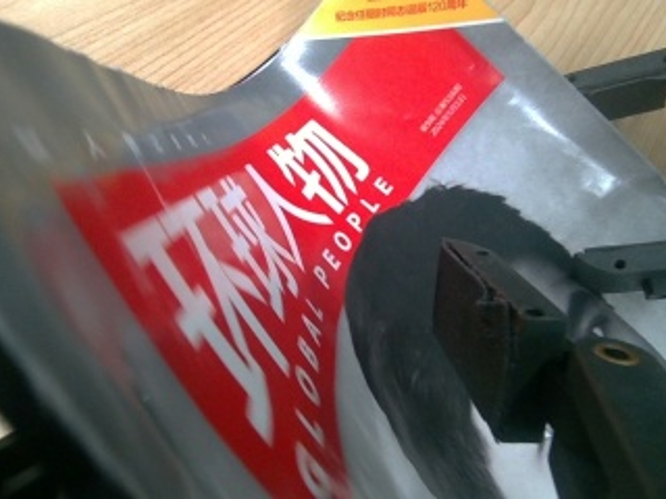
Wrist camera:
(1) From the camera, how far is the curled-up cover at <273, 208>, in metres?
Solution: Looks like 0.134 m.
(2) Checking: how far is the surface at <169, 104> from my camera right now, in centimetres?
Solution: It's about 13.7 cm away.
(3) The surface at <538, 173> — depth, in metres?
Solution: 0.168 m.
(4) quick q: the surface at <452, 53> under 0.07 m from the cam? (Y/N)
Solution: N.
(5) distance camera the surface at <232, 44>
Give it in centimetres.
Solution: The camera is 15.6 cm from the surface at <232, 44>.
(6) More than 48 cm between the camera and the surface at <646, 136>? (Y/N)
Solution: N.
